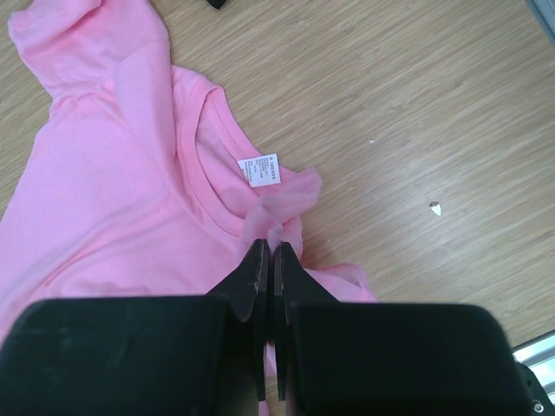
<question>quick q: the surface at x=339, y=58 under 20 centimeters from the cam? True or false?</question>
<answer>False</answer>
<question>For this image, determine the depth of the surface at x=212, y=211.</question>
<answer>Its depth is about 36.2 centimeters.</answer>
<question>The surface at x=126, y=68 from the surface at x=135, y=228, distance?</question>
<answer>About 17.5 centimeters, straight-line.</answer>
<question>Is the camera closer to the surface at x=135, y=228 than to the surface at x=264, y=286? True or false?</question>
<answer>False</answer>
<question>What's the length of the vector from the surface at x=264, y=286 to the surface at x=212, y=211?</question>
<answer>Close to 27.9 centimeters.</answer>
